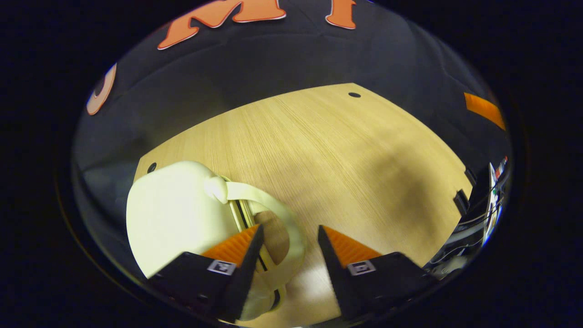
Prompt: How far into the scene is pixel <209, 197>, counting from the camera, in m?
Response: Approx. 0.180 metres.

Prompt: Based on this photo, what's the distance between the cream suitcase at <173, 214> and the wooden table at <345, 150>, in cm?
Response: Approx. 37.6 centimetres.

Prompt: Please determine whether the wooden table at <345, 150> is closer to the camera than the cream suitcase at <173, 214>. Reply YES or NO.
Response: NO.

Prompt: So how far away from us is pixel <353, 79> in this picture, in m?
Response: Approx. 0.555 metres.

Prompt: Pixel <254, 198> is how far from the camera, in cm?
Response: Approx. 21.1 centimetres.

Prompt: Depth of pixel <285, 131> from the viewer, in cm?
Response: Approx. 40.1 centimetres.

